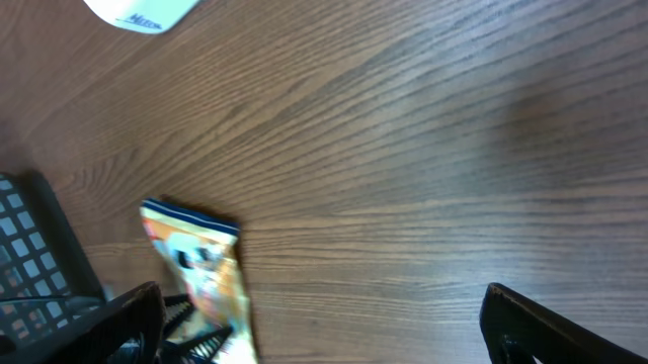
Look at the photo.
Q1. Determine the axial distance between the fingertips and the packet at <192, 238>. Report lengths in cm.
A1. 23.9 cm.

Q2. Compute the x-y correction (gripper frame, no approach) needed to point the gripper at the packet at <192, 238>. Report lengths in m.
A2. Left by 0.147 m and down by 0.143 m.

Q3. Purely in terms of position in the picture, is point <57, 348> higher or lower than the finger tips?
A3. Lower.

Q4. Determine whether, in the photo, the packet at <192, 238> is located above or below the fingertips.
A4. Above.

